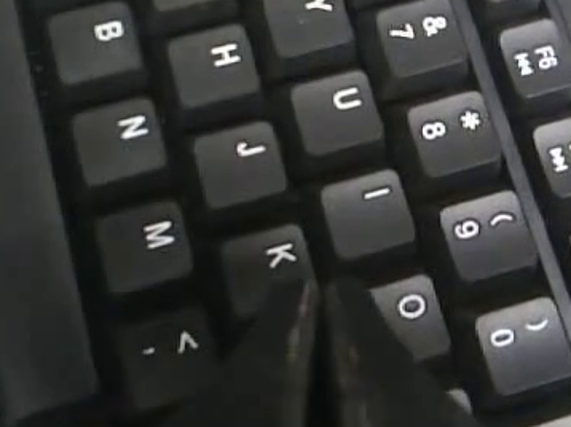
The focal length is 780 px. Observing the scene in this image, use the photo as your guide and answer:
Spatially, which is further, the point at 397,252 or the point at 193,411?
the point at 397,252

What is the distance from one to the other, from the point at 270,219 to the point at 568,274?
52 mm

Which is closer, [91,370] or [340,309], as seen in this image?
[340,309]

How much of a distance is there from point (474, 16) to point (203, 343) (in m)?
0.076

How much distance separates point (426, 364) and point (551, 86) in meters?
0.054

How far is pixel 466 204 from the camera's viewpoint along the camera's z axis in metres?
0.135

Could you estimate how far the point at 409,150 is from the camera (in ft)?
0.451

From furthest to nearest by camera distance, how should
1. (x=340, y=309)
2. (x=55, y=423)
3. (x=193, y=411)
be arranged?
(x=55, y=423) → (x=340, y=309) → (x=193, y=411)

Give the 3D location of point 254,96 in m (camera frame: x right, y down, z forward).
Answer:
(-0.006, -0.021, 0.139)

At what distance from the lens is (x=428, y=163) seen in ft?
0.448

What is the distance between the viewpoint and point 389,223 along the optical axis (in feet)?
0.443

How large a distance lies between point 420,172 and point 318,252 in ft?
0.074

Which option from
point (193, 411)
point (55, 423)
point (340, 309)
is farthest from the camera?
point (55, 423)

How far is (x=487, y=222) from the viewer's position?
13.5cm

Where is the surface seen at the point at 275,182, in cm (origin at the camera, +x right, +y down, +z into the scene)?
(-0.2, -0.5, 13.6)

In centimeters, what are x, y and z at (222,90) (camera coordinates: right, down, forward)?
(-1.1, -2.2, 13.9)

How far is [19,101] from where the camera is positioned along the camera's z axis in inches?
5.43

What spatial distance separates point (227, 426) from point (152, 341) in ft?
0.191

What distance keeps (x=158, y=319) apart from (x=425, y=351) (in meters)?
0.044

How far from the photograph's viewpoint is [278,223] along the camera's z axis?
0.445 feet

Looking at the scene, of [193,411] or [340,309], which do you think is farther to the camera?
[340,309]

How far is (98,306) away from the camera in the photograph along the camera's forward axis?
13.3 centimetres

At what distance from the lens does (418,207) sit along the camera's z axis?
0.138 meters
